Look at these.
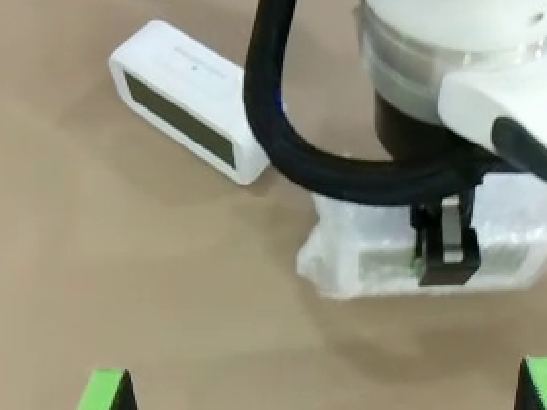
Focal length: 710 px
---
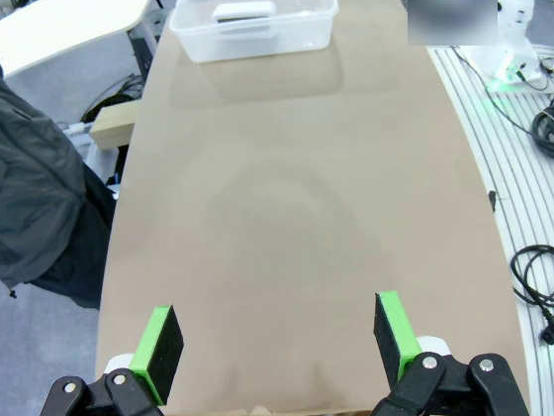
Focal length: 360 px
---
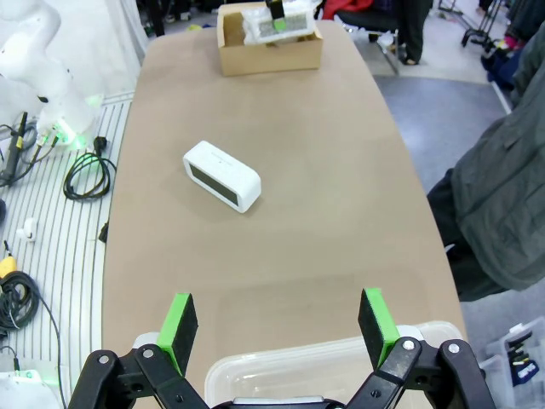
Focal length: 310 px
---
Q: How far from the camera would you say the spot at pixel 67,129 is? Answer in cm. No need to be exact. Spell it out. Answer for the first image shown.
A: Fifty-seven centimetres
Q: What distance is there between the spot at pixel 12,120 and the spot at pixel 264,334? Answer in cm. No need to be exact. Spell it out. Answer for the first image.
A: Twenty-eight centimetres
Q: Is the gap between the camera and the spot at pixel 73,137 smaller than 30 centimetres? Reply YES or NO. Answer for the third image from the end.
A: NO
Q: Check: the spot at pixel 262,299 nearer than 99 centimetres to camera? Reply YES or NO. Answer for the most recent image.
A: YES
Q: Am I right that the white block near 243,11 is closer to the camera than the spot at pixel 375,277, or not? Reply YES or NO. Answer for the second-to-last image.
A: NO
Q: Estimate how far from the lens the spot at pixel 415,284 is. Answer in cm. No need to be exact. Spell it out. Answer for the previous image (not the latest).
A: Forty-five centimetres
